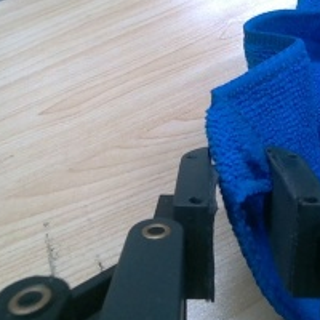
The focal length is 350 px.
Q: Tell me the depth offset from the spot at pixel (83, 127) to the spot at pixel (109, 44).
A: The difference in camera distance, the spot at pixel (109, 44) minus the spot at pixel (83, 127), is 4.6 cm.
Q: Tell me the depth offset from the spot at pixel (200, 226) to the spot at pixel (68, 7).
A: The difference in camera distance, the spot at pixel (68, 7) minus the spot at pixel (200, 226), is 23.0 cm.
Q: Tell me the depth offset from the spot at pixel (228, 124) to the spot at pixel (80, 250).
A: The difference in camera distance, the spot at pixel (80, 250) minus the spot at pixel (228, 124), is 6.5 cm.
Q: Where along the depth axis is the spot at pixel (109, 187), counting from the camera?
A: Relative to the camera, the spot at pixel (109, 187) sits at a depth of 17.8 cm.
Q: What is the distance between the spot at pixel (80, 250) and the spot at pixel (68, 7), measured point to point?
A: The 3D distance between the spot at pixel (80, 250) and the spot at pixel (68, 7) comes to 22.6 cm.
